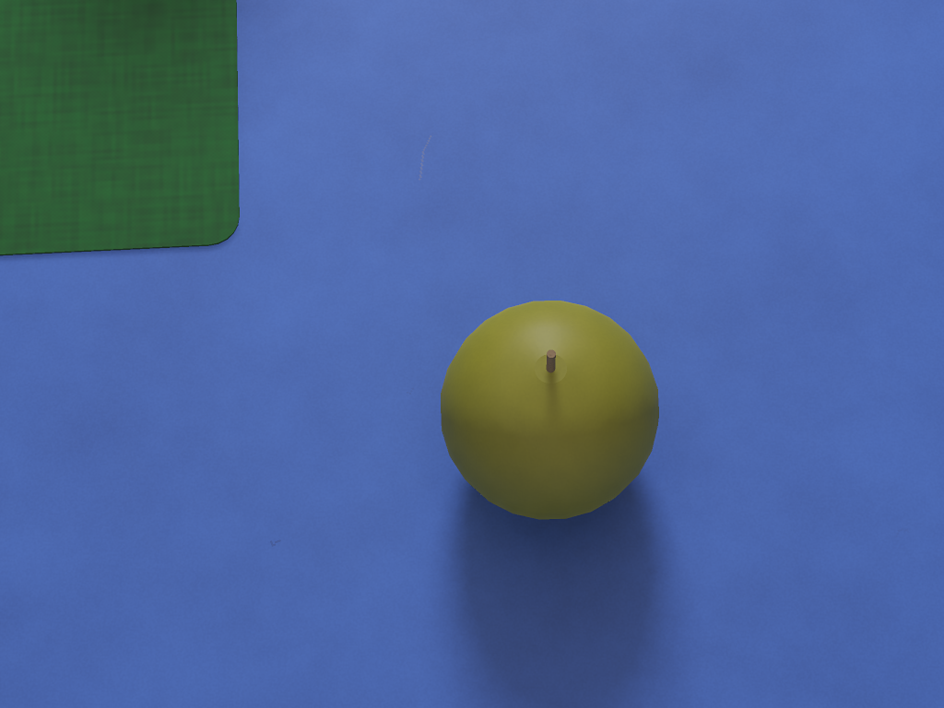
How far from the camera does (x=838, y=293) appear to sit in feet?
2.81

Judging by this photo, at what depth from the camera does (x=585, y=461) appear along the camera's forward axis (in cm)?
78.4

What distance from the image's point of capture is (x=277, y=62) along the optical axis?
893 mm

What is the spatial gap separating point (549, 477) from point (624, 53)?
0.559ft

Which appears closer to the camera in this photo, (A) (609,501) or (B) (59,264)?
(A) (609,501)

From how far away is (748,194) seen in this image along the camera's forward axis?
2.858 ft

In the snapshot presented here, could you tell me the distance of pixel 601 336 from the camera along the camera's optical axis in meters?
0.79

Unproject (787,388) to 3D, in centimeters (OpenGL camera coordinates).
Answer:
(9.5, -1.0, -84.4)

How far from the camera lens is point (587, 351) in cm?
78.8

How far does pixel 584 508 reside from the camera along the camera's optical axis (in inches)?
31.49

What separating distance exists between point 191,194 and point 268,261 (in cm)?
3.4

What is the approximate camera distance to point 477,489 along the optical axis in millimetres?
804

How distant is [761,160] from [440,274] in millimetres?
107

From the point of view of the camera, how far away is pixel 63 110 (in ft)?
2.90

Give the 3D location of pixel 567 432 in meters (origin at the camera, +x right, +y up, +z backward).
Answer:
(0.027, -0.022, -0.781)

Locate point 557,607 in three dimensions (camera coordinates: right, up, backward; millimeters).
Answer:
(25, -74, -816)

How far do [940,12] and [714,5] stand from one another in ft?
0.24

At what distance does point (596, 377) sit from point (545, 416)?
19 mm

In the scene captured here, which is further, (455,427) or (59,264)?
(59,264)
